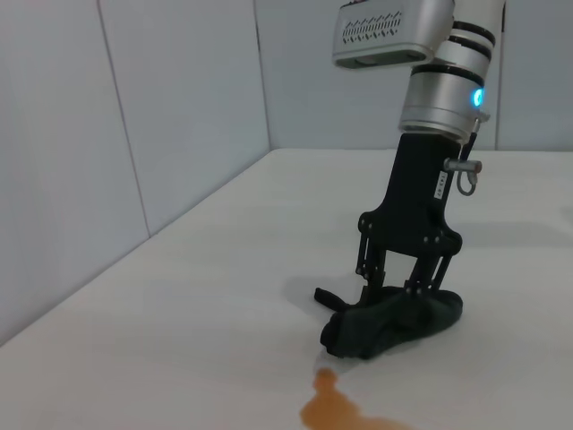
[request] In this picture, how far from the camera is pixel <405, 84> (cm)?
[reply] Somewhere near 87.8 centimetres.
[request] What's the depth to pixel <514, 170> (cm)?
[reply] 81.0 centimetres, roughly.
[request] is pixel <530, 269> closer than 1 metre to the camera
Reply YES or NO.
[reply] YES
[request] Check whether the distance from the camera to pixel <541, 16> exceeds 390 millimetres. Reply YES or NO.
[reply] YES
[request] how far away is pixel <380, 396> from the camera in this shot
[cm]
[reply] Pixel <380, 396> sits about 40.3 centimetres away.
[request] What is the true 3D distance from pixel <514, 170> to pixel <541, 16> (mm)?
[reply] approx 221 millimetres
